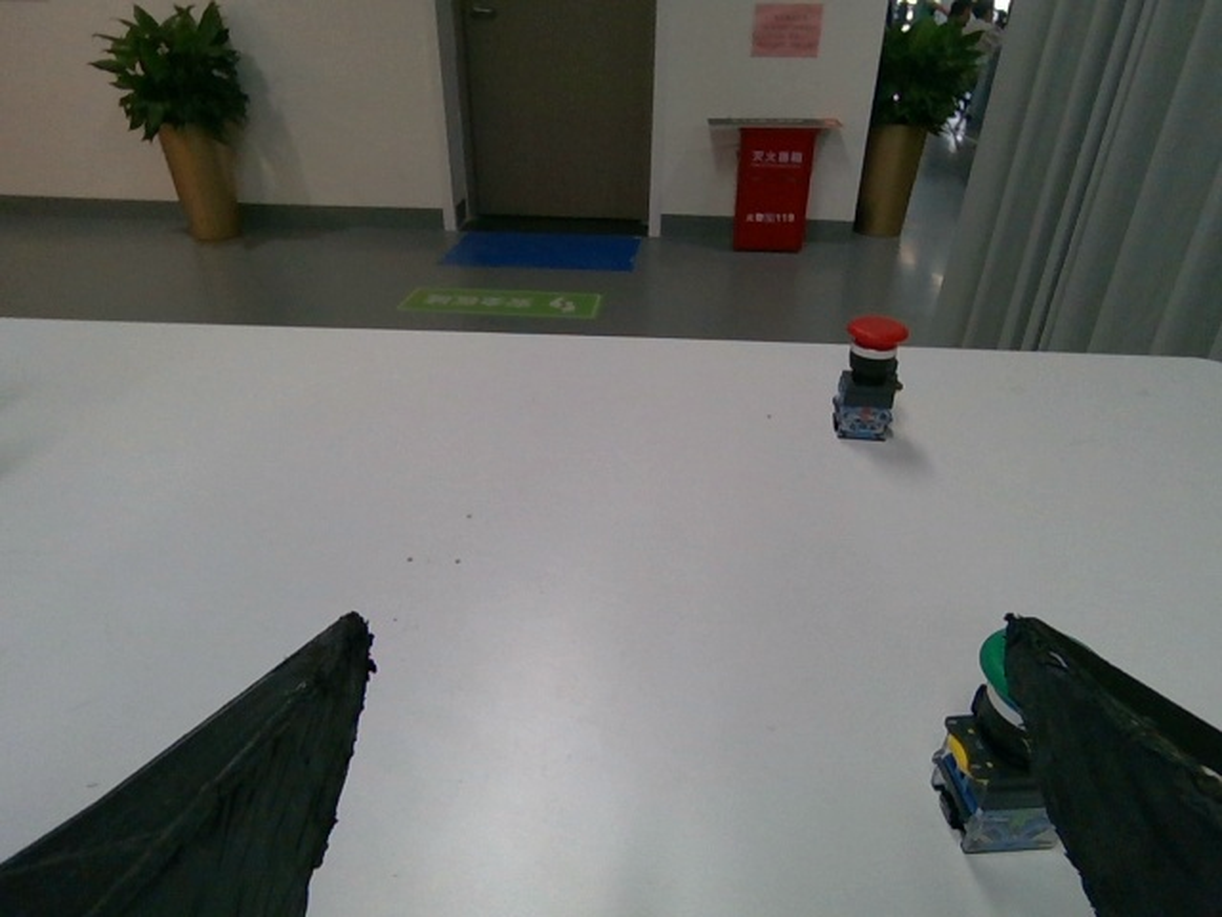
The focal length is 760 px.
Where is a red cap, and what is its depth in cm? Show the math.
Position in the image: (875, 333)
Edge pixels: (850, 333), (907, 333)
Size in pixels = 907 - 850 = 57 px
Real size ~ 3.6 cm
Distance = focal length * real size / size in pixels = 760 * 3.6 / 57 = 48.0 cm
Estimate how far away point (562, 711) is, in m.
0.31
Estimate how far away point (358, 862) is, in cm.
25.1
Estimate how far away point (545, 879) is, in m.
0.25
